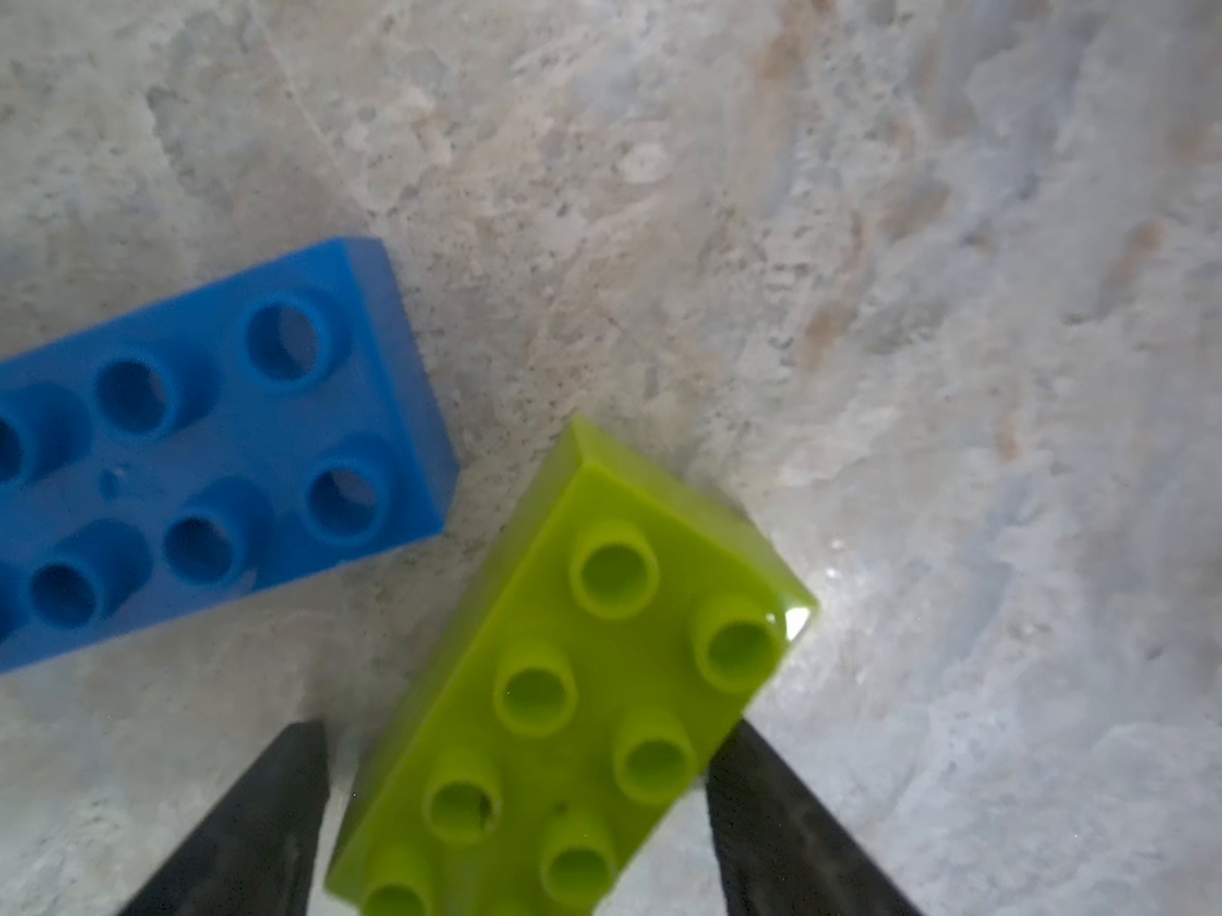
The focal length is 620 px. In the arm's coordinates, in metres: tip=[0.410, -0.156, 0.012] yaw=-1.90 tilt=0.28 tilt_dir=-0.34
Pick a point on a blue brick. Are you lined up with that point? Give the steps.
Blue brick: at (138, 459)
Going straight down, the gripper lands at: (519, 739)
Offset right in the picture ≈ -0.039 m
Offset up in the picture ≈ 0.049 m
Picture right, in the arm's axes = (cos(yaw), sin(yaw)) = (cos(-1.90), sin(-1.90)) = (-0.323, -0.946)
Picture up, in the arm's axes = (-sin(yaw), cos(yaw)) = (0.946, -0.323)
Move = offset right × picture right + offset up × picture up = -0.039 × (-0.323, -0.946) + 0.049 × (0.946, -0.323) = (0.059, 0.021) m
Goal = tip + move = (0.410, -0.156) + (0.059, 0.021) = (0.469, -0.135) m
Length of the move = √(0.059² + 0.021²) = 0.063 m
Lined up (within 0.02 m)? 0.063 ≥ 0.02, so no
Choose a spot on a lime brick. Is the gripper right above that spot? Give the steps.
Lime brick: at (569, 691)
Going straight down, the gripper lands at: (519, 739)
Offset right in the picture ≈ 0.006 m
Offset up in the picture ≈ 0.025 m
Picture right, in the arm's axes = (cos(yaw), sin(yaw)) = (cos(-1.90), sin(-1.90)) = (-0.323, -0.946)
Picture up, in the arm's axes = (-sin(yaw), cos(yaw)) = (0.946, -0.323)
Move = offset right × picture right + offset up × picture up = 0.006 × (-0.323, -0.946) + 0.025 × (0.946, -0.323) = (0.022, -0.014) m
Goal = tip + move = (0.410, -0.156) + (0.022, -0.014) = (0.432, -0.170) m
Length of the move = √(0.022² + (-0.014)²) = 0.026 m
Lined up (within 0.02 m)? 0.026 ≥ 0.02, so no
